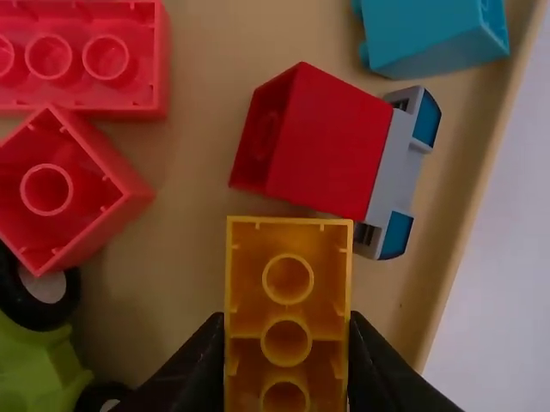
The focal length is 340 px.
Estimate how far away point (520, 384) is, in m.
0.111
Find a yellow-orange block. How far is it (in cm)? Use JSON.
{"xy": [288, 245], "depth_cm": 9.0}
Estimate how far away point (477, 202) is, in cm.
9.8
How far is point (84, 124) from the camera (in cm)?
9.6
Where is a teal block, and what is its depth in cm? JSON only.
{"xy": [434, 39], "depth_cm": 8.6}
